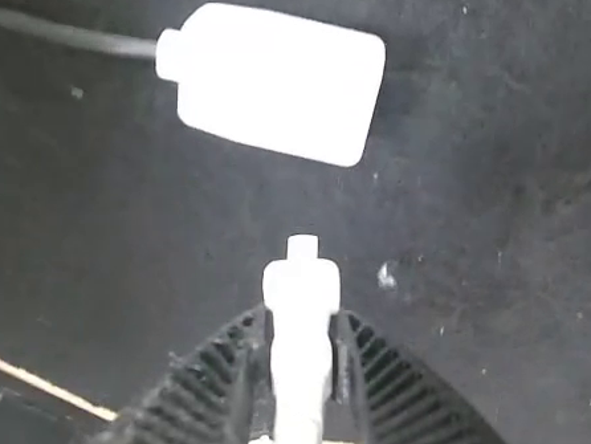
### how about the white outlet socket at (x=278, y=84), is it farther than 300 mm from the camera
No.

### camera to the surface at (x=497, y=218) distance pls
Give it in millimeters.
181 mm.

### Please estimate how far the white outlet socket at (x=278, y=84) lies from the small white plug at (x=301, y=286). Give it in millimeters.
50 mm.

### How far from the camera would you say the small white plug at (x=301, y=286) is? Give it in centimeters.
13.0 cm.

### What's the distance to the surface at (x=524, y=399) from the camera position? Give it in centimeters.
22.4 cm.

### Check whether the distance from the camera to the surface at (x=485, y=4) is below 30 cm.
Yes.

